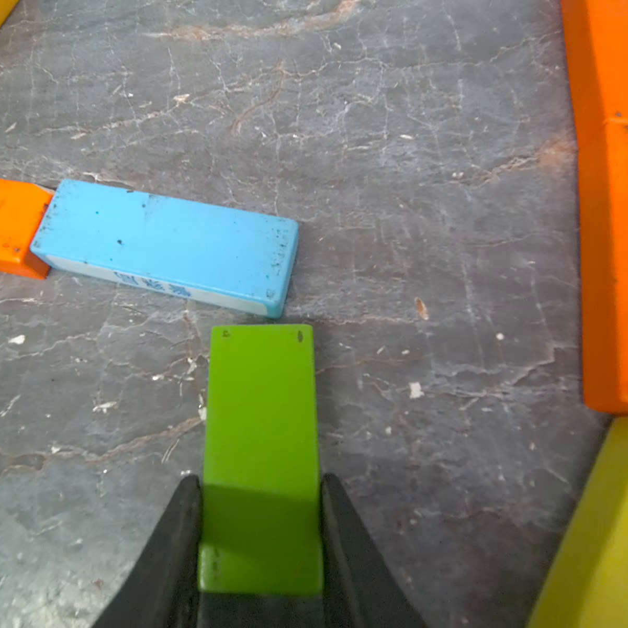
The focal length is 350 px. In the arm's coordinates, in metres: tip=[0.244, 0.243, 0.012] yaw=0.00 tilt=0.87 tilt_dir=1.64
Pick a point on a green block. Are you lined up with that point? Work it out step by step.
Green block: pixel (261, 414)
Going straight down, the gripper lands at: (265, 505)
Offset right in the picture ≈ 0.000 m
Offset up in the picture ≈ 0.021 m
Picture right, in the arm's axes = (cos(yaw), sin(yaw)) = (cos(0.00), sin(0.00)) = (1.000, 0.000)
Picture up, in the arm's axes = (-sin(yaw), cos(yaw)) = (0.000, 1.000)
Move = offset right · picture right + offset up · picture up = 0.000 · (1.000, 0.000) + 0.021 · (0.000, 1.000) = (0.000, 0.021) m
Target = tip + move = (0.244, 0.243) + (0.000, 0.021) = (0.244, 0.264) m
Length of the move = √(0.000² + 0.021²) = 0.021 m
Lined up (within 0.02 m)? 0.021 ≥ 0.02, so no
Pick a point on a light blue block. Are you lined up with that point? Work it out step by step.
Light blue block: pixel (166, 245)
Going straight down, the gripper lands at: (265, 505)
Offset right in the picture ≈ -0.032 m
Offset up in the picture ≈ 0.070 m
Picture right, in the arm's axes = (cos(yaw), sin(yaw)) = (cos(0.00), sin(0.00)) = (1.000, 0.000)
Picture up, in the arm's axes = (-sin(yaw), cos(yaw)) = (0.000, 1.000)
Move = offset right · picture right + offset up · picture up = -0.032 · (1.000, 0.000) + 0.070 · (0.000, 1.000) = (-0.032, 0.070) m
Target = tip + move = (0.244, 0.243) + (-0.032, 0.070) = (0.212, 0.313) m
Length of the move = √((-0.032)² + 0.070²) = 0.077 m
Lined up (within 0.02 m)? 0.077 ≥ 0.02, so no
